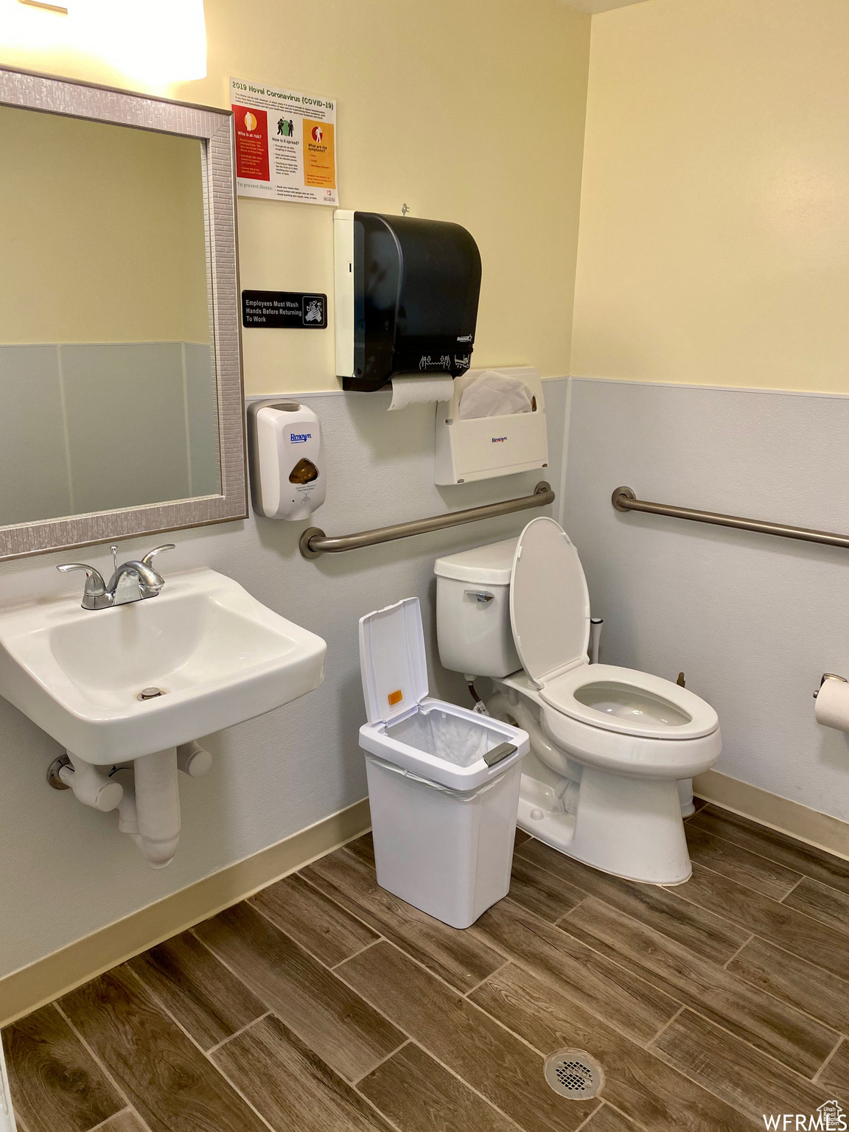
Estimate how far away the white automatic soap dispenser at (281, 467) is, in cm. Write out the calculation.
Edges: (283, 400), (290, 520)
Actual size ≈ 25.3 cm
Size in pixels = √((290 - 283)² + (520 - 400)²) = 120 px
Focal length ≈ 860 px
Depth = focal length · actual size / size in pixels = 860 · 25.3 / 120 = 181.3 cm
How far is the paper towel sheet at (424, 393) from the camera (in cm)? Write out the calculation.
Edges: (391, 391), (453, 386)
Actual size ≈ 14.4 cm
Size in pixels = √((453 - 391)² + (391 - 386)²) = 62 px
Depth = focal length · actual size / size in pixels = 860 · 14.4 / 62 = 199.7 cm
